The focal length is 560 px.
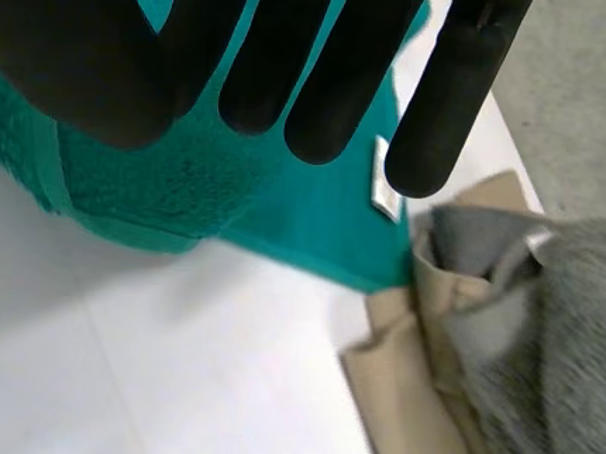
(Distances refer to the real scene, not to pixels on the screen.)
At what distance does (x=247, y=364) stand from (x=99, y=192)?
0.087 m

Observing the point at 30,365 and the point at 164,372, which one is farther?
the point at 164,372

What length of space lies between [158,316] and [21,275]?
5.0 cm

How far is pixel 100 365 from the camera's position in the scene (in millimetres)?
173

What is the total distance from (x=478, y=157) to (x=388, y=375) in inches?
11.26

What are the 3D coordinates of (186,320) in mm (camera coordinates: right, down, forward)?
(-42, 34, 202)

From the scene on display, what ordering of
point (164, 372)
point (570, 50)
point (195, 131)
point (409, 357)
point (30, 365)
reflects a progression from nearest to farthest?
point (30, 365) < point (164, 372) < point (195, 131) < point (409, 357) < point (570, 50)

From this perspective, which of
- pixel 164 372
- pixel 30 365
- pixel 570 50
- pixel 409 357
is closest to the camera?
pixel 30 365

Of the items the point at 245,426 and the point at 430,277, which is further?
the point at 430,277

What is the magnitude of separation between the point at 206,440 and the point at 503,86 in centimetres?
53.3

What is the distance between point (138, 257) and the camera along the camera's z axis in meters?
0.191

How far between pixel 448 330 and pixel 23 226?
0.177 meters

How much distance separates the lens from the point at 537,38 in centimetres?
58.1

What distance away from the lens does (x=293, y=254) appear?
25.7cm

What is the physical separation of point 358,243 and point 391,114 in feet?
0.392

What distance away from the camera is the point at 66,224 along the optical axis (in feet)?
0.567

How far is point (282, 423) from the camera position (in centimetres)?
22.6

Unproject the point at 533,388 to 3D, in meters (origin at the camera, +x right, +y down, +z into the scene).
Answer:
(0.088, 0.062, 0.229)

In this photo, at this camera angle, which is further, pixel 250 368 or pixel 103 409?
pixel 250 368

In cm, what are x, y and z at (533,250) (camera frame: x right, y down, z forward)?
(13.5, 1.3, 34.3)

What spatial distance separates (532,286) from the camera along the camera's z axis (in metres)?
0.277

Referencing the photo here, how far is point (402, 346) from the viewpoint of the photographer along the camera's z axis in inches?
10.81

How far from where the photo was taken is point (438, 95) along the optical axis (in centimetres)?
12.0
